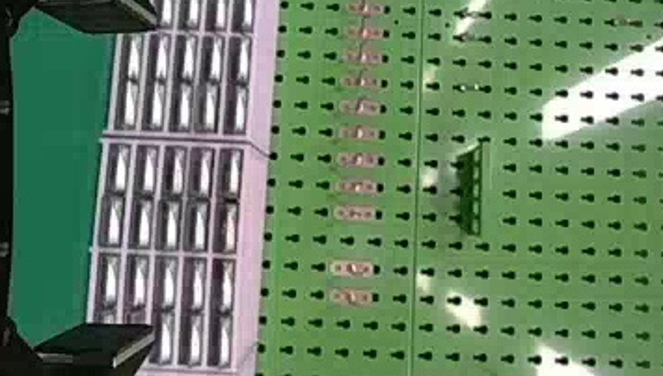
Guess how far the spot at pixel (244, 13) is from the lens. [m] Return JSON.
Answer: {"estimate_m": 0.617}
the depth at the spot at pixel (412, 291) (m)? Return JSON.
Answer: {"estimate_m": 0.729}
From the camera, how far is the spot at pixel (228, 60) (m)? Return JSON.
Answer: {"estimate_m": 0.613}
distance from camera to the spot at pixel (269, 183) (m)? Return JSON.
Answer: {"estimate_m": 0.768}
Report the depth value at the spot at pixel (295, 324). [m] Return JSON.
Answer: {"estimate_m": 0.733}
